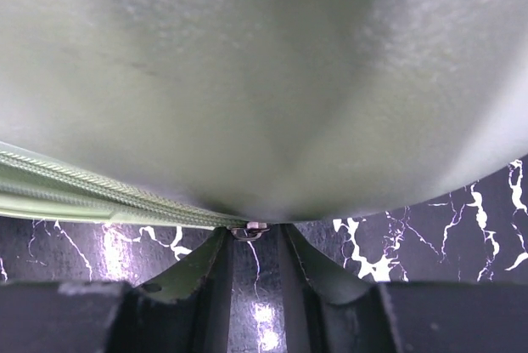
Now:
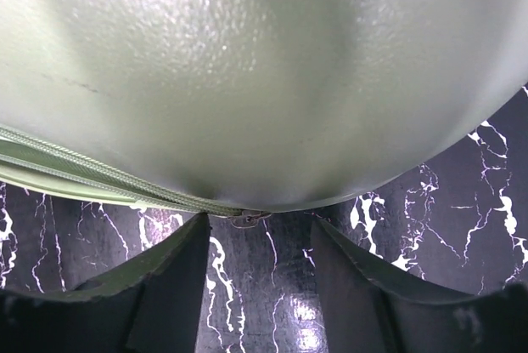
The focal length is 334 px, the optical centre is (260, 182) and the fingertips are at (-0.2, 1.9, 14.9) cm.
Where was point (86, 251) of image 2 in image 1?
[39, 274]
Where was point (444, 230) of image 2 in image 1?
[423, 228]
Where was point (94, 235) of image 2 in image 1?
[50, 255]
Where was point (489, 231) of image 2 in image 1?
[463, 227]
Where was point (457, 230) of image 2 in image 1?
[435, 227]
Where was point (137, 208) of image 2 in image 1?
[101, 223]
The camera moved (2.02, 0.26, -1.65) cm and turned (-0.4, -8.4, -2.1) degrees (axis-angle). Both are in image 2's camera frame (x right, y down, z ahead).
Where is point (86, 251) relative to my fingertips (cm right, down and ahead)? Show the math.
In image 1: (39, 274)
Lens distortion: small
With the camera's turn undone = (39, 274) rotated by (0.4, 8.4, 2.1) degrees = (101, 258)
Disparity in x = 101 - 86 = 15 px
Pixels from centre = 101 - 260 = -159 px
Depth = (focal length * move right - pixels from centre * move ahead) / disparity = (334 * 2.02 - (-159) * (-1.65)) / 15 = (674.68 - 262.35) / 15 = 412.33 / 15 = 27.5 cm
Right of the camera ≈ -14.5 cm
Down from the camera ≈ 5.7 cm
Offset = (right, down, depth) - fingertips = (-14.5, 5.7, 27.5) - (-0.2, 1.9, 14.9) = (-14.3, 3.8, 12.6) cm
Between the fingers? no
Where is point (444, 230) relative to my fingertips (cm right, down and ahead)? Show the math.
In image 1: (423, 228)
Lens distortion: small
With the camera's turn undone = (423, 228) rotated by (0.4, 8.4, 2.1) degrees = (487, 237)
Disparity in x = 487 - 444 = 43 px
Pixels from centre = 487 - 260 = 227 px
Depth = (focal length * move right - pixels from centre * move ahead) / disparity = (334 * 2.02 - 227 * (-1.65)) / 43 = (674.68 - (-374.55)) / 43 = 1049.23 / 43 = 24.4 cm
Right of the camera ≈ 13.6 cm
Down from the camera ≈ 3.6 cm
Offset = (right, down, depth) - fingertips = (13.6, 3.6, 24.4) - (-0.2, 1.9, 14.9) = (13.8, 1.7, 9.5) cm
Between the fingers? no
